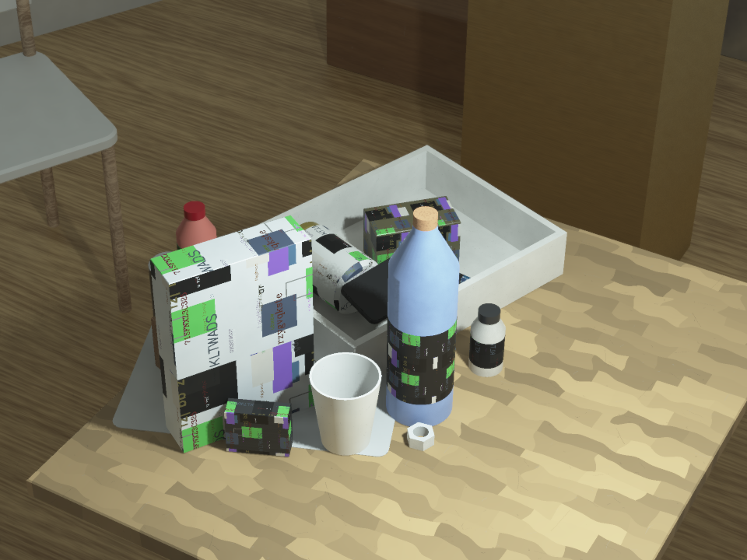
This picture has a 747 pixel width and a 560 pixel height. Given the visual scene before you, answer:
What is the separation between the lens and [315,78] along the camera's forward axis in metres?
4.331

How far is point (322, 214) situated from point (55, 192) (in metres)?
1.670

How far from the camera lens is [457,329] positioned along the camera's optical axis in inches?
88.31

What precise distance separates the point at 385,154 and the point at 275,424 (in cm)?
209.3

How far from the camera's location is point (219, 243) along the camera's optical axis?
194.7 cm

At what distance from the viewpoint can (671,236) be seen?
3.549 meters

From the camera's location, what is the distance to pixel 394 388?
2.073 metres

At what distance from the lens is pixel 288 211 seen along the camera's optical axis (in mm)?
2345

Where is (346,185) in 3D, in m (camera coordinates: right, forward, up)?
(-0.040, 2.399, 0.141)

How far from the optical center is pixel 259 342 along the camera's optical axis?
2.010 meters

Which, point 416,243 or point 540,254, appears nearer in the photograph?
point 416,243

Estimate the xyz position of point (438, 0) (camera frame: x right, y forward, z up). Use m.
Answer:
(0.168, 4.165, 0.725)

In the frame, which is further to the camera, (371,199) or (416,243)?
(371,199)

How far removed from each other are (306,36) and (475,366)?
250.0cm

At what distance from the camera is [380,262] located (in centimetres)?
232.3

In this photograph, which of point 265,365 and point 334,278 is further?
point 334,278

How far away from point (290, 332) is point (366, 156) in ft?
6.701
